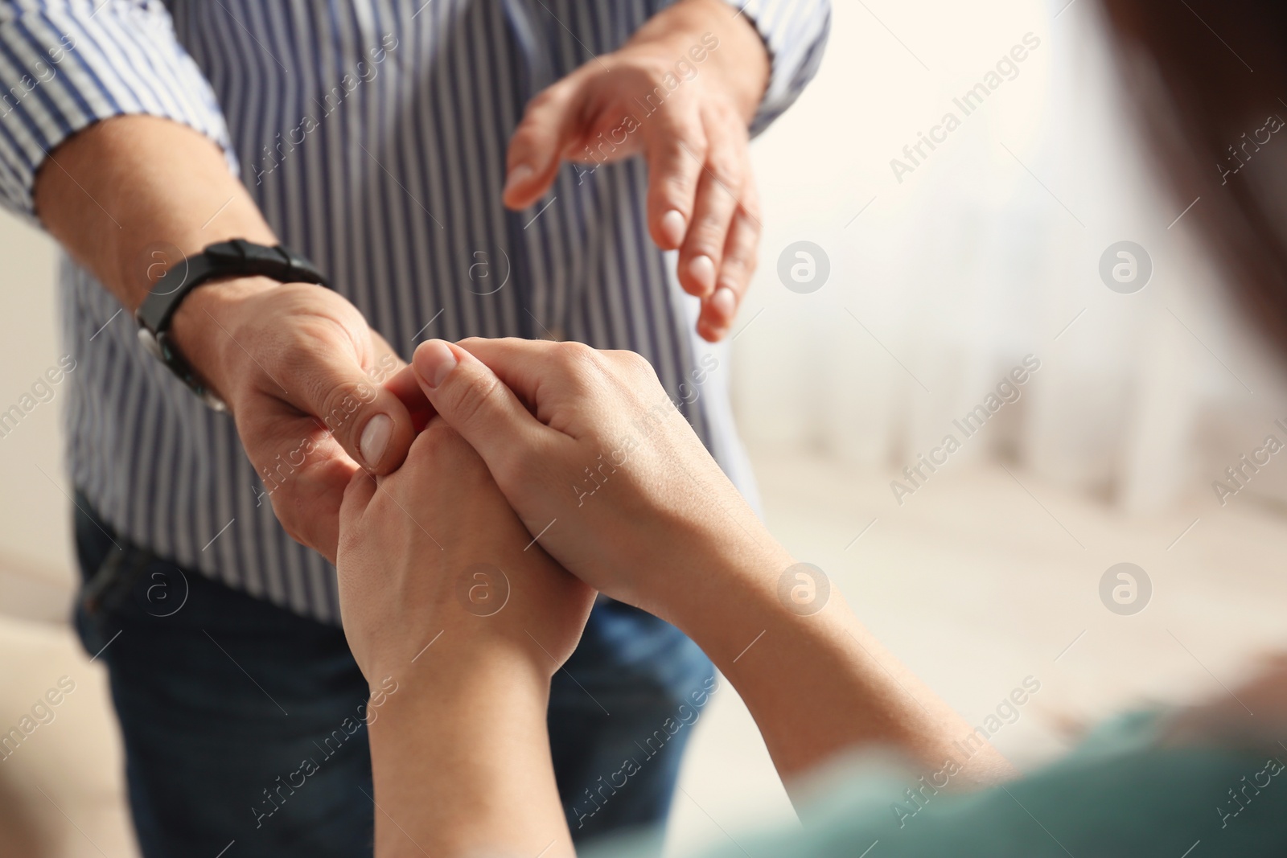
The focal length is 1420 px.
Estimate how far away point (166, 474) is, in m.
0.70
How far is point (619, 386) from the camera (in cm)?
54.6
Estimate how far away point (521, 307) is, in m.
0.71
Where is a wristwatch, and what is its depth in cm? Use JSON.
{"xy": [201, 274], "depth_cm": 57.9}
